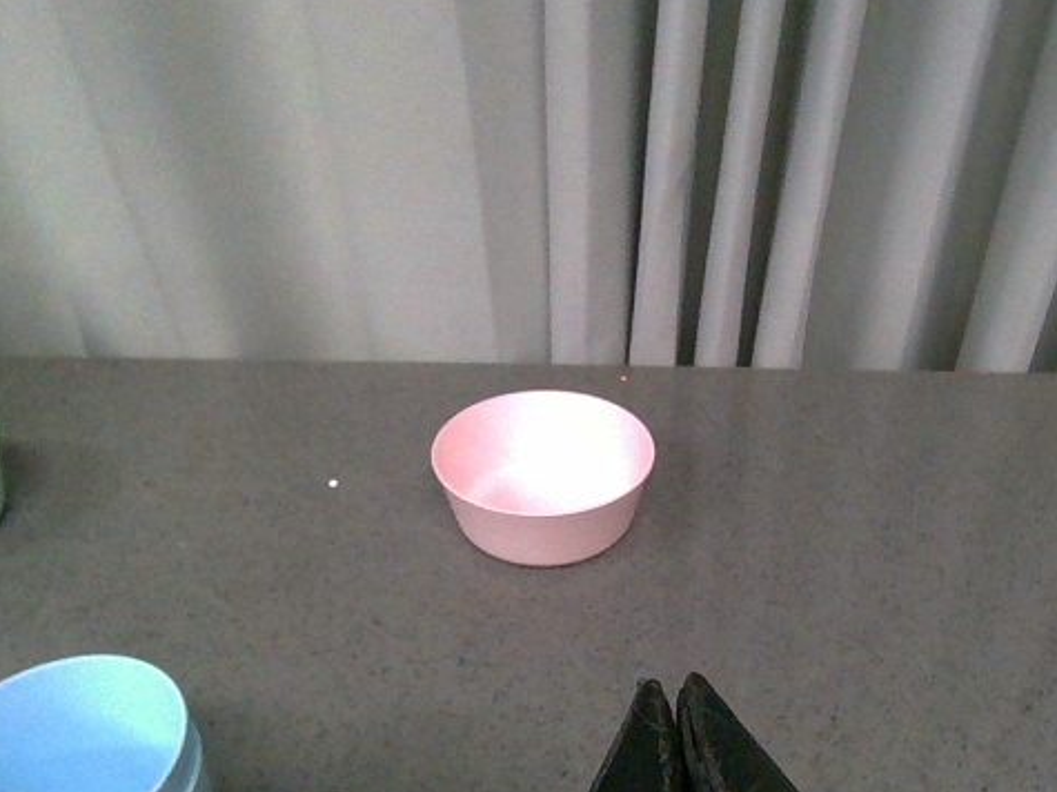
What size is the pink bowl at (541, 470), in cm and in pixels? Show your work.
Physical size ≈ 11.3 cm
Opposite edges: (439, 478), (646, 478)
Size in the image = 646 − 439 = 207 px
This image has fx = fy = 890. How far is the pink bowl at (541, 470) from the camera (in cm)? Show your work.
Depth = focal length × physical size / size in the image = 890 × 11.3 / 207 = 48.6 cm
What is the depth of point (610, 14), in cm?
50.4
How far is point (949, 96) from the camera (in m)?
0.540
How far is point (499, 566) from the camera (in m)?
0.469
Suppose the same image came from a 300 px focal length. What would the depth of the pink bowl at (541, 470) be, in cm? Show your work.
Depth = focal length × physical size / size in the image = 300 × 11.3 / 207 = 16.4 cm
